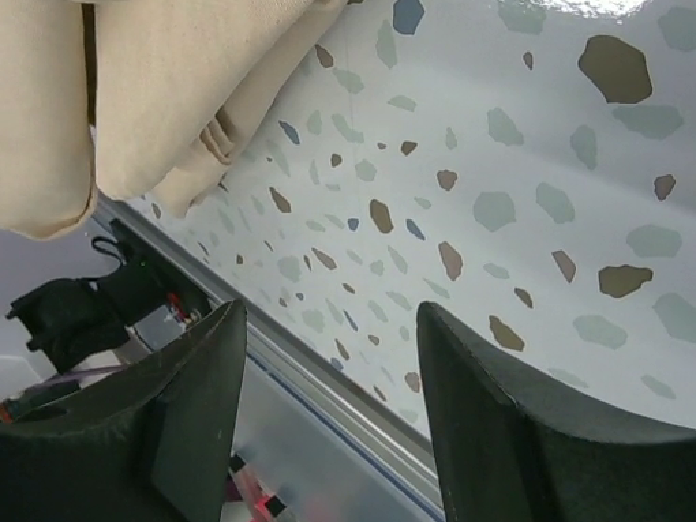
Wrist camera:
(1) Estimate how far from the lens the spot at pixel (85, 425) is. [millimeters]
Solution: 64 mm
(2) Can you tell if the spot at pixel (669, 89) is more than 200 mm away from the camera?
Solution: no
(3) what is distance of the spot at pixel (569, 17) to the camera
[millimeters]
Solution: 143 mm
